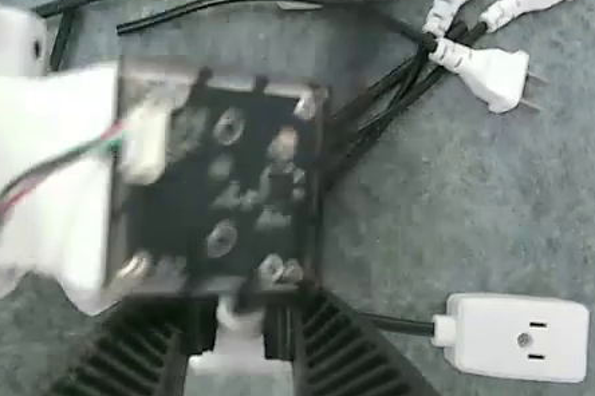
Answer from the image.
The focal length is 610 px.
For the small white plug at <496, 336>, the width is 31 mm.
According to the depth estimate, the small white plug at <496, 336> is 230 mm from the camera.
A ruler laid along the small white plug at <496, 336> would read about 57 mm.
